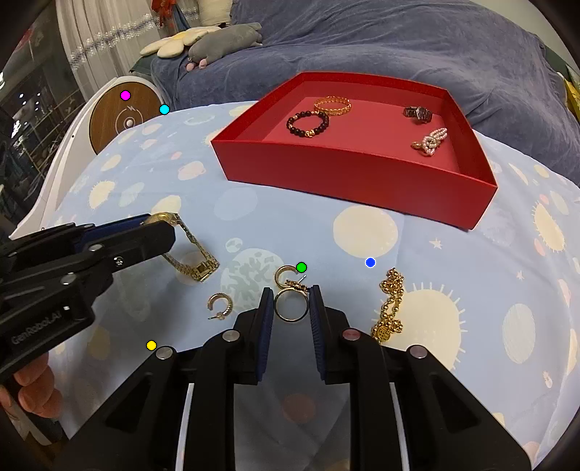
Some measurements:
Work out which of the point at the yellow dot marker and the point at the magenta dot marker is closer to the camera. I'd say the point at the yellow dot marker.
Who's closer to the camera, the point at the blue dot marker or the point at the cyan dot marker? Closer: the point at the blue dot marker
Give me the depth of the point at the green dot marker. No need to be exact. 152 mm, roughly.
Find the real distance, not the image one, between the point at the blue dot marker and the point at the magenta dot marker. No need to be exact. I'd say 1219 mm.
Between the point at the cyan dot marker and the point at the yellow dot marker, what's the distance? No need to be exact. My estimate is 1256 mm.
